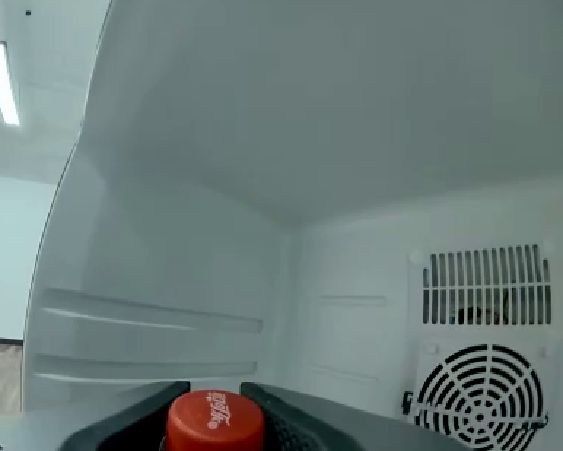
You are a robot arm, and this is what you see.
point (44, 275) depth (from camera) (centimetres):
7.6
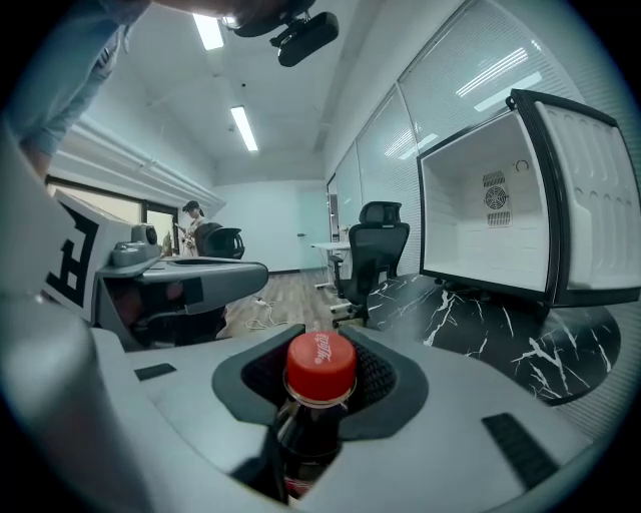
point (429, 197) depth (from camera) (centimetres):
47.4
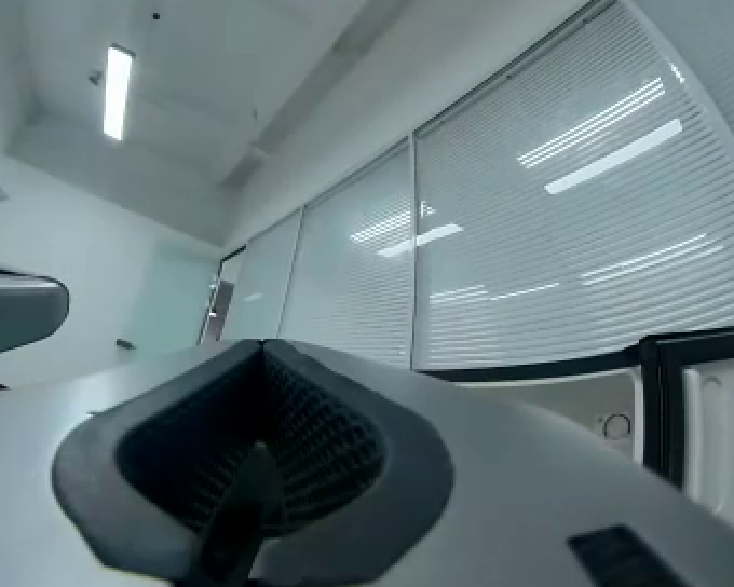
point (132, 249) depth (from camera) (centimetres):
318.6
